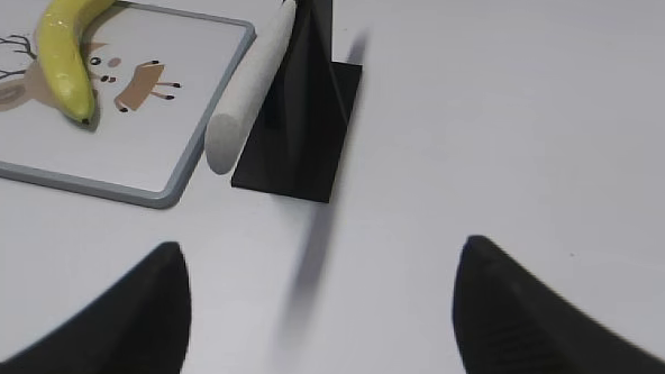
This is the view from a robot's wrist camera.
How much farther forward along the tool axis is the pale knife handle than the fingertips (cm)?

15.7 centimeters

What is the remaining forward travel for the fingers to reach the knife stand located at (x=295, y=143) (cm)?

27.1 centimeters

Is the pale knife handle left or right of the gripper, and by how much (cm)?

left 4.4 centimeters

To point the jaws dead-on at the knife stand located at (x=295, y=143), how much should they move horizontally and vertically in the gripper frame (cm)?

left 1.7 centimeters / down 7.5 centimeters

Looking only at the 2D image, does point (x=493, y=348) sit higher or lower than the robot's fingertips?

lower

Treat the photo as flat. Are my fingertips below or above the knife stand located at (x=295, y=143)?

below

